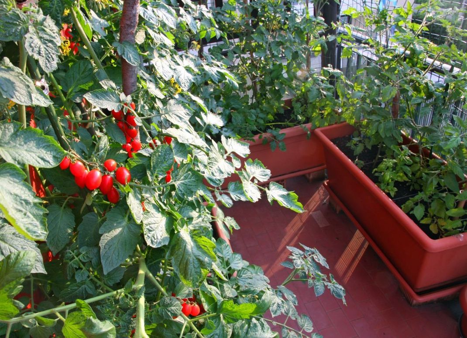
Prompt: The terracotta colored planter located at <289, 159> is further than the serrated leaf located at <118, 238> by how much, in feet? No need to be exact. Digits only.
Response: 5

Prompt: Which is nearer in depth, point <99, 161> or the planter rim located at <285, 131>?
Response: point <99, 161>

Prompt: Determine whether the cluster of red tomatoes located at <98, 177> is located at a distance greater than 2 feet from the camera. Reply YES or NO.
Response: YES

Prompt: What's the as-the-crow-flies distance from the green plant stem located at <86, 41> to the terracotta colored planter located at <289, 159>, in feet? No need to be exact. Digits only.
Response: 5

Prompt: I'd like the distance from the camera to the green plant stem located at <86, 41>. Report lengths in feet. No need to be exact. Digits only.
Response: 4

